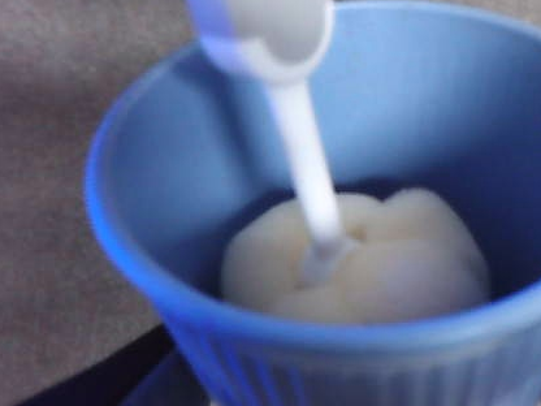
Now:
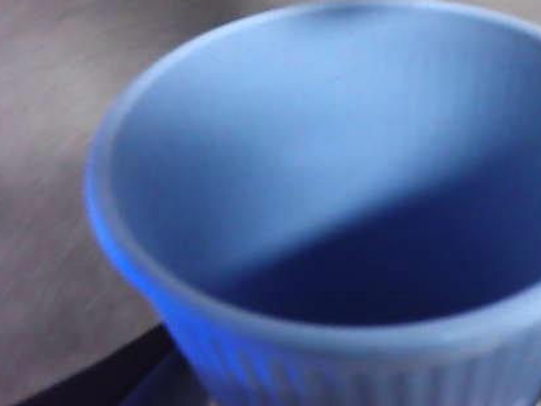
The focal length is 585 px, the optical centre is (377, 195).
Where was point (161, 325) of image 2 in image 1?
on the gripper
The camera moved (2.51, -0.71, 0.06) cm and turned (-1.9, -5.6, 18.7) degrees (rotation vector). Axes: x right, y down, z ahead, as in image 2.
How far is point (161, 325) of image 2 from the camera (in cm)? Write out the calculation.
Match in image 1: it moves with the camera, so can't triangulate
Estimated depth ≈ 11.2 cm
